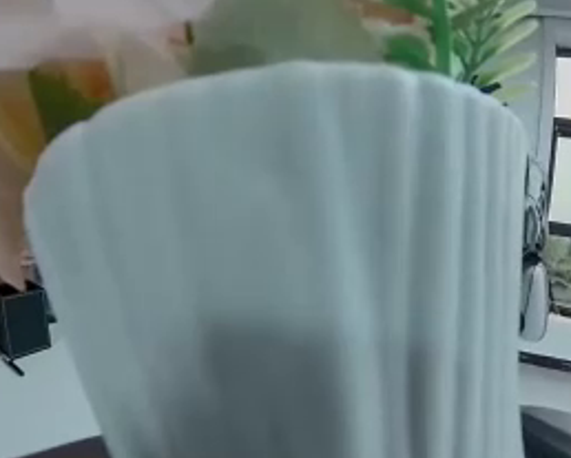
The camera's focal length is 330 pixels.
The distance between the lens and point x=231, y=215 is 5 centimeters.
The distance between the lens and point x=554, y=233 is 211 centimeters.
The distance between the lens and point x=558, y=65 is 194 centimeters.
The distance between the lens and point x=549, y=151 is 190 centimeters.
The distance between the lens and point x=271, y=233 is 5 centimeters.
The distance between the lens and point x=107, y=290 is 5 centimeters.
